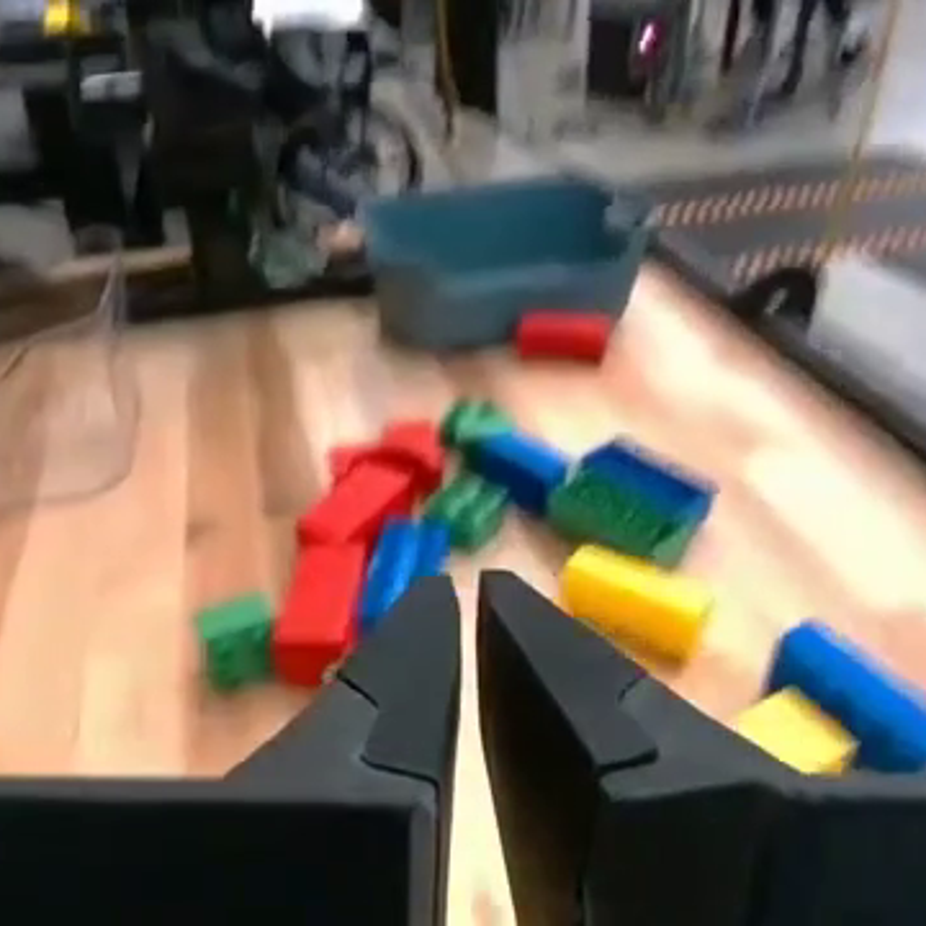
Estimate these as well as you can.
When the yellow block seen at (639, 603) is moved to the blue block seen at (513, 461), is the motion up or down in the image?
up
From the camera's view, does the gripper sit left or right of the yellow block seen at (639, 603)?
left
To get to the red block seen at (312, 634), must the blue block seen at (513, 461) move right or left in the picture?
left
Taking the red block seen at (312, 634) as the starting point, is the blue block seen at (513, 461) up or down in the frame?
up
